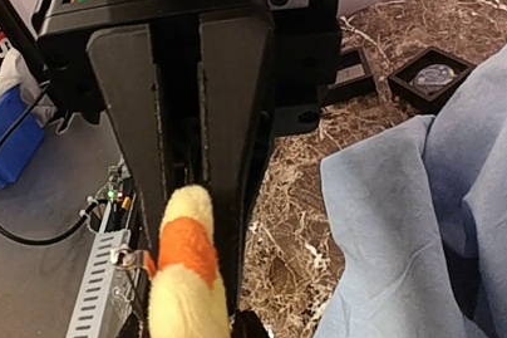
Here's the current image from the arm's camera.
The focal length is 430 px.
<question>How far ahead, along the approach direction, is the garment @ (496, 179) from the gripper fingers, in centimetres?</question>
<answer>Roughly 8.4cm</answer>
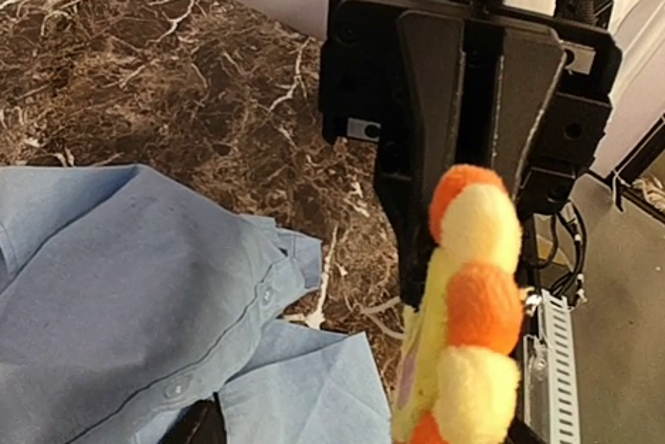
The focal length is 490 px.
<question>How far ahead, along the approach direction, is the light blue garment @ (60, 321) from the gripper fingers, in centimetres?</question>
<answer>Roughly 8.5cm</answer>
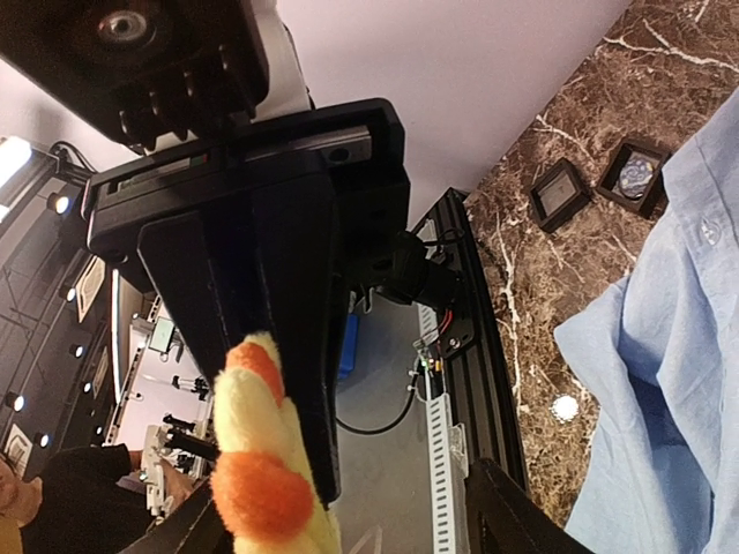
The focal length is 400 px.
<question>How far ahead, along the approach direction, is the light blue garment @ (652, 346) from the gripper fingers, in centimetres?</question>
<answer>Roughly 10.4cm</answer>
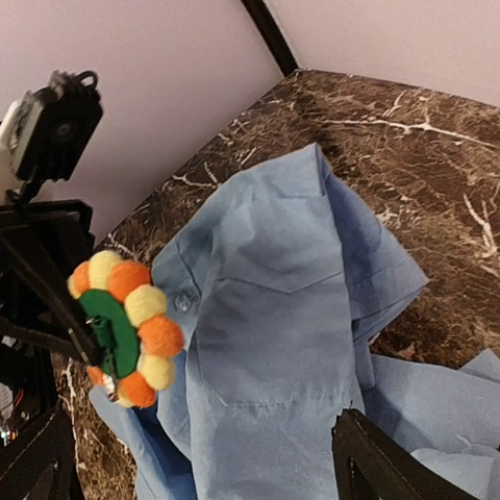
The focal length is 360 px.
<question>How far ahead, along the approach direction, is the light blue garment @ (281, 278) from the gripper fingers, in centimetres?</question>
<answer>Roughly 12.2cm</answer>
